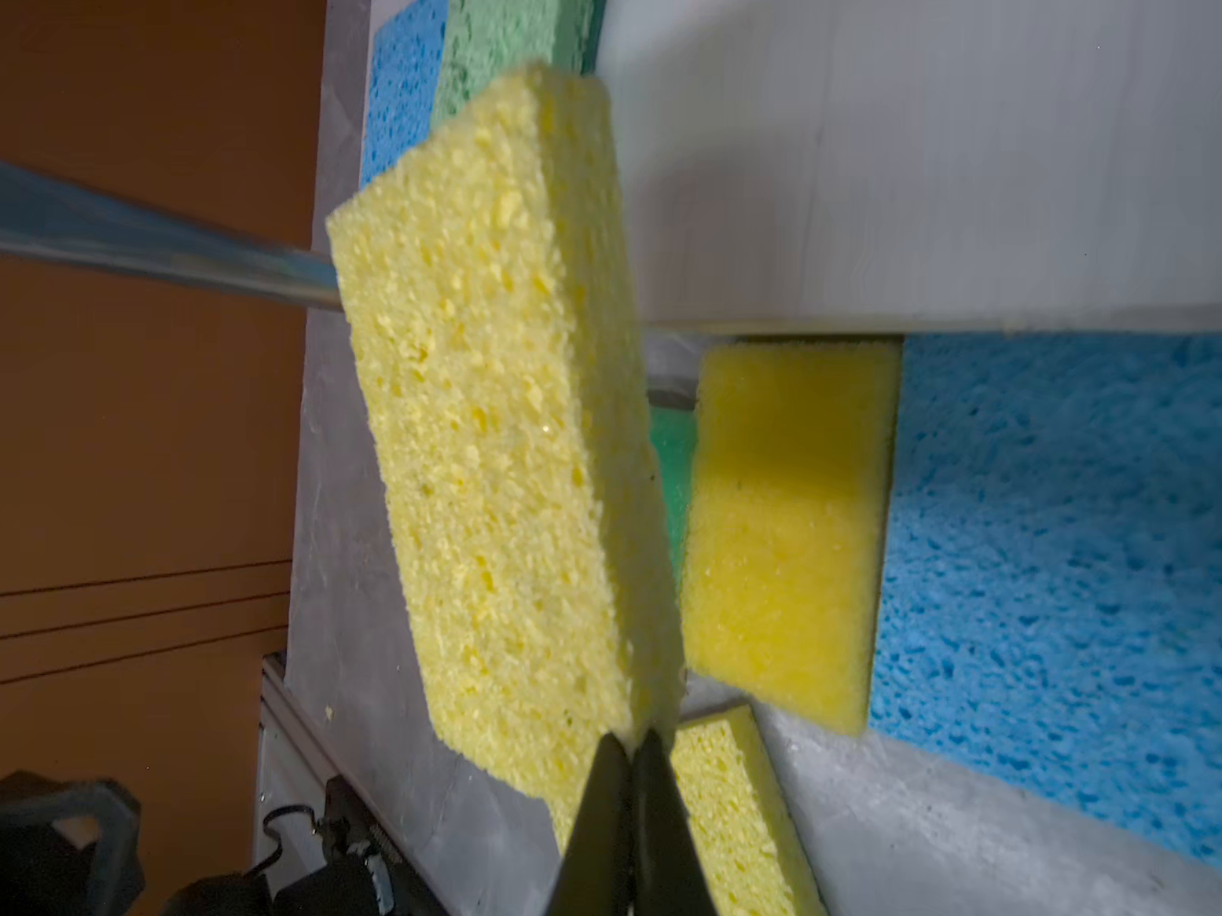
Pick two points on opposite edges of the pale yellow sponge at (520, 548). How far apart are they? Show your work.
Physical size: about 11.8 cm
Endpoints: (460, 113), (556, 803)
Size in the image = sqrt((556 - 460)^2 + (803 - 113)^2) = 697 px
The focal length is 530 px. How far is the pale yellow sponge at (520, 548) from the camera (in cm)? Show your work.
Distance = focal length * physical size / size in the image = 530 * 11.8 / 697 = 9.0 cm
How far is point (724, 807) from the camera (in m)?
0.20
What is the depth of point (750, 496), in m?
0.19
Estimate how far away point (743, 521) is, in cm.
18.9
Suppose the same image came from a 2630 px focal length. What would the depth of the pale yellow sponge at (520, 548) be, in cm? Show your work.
Distance = focal length * physical size / size in the image = 2630 * 11.8 / 697 = 44.5 cm
